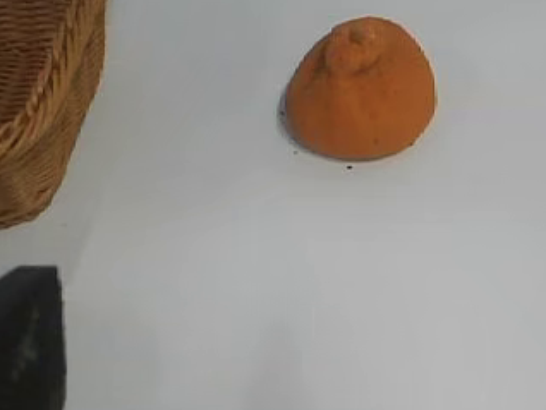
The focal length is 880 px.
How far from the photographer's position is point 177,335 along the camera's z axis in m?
0.426

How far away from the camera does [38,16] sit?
55.0 centimetres

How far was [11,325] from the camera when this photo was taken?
0.107 meters

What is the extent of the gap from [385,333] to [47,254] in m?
0.178

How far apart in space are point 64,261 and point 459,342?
20.1cm

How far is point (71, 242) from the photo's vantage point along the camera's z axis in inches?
18.48

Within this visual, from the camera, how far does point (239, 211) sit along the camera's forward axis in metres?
0.468

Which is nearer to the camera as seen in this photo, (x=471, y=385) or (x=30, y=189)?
(x=471, y=385)

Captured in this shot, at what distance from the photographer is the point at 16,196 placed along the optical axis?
45.5 centimetres

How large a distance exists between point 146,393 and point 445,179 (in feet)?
0.599

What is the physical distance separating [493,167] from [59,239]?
0.230 metres

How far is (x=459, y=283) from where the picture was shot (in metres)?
0.422

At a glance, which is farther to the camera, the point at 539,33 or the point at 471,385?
the point at 539,33

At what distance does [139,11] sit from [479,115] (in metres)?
0.240

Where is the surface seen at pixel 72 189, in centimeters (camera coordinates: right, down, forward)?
(-10.8, -0.9, 49.2)

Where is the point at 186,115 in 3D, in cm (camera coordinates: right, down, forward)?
(-5.1, -5.2, 51.8)

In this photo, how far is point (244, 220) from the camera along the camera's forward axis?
18.24 inches

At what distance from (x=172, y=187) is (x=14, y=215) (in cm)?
8.0

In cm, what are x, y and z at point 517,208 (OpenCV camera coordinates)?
(12.5, 0.2, 44.5)

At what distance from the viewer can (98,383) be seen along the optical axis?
0.417 m

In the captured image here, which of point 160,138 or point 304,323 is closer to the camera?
point 304,323
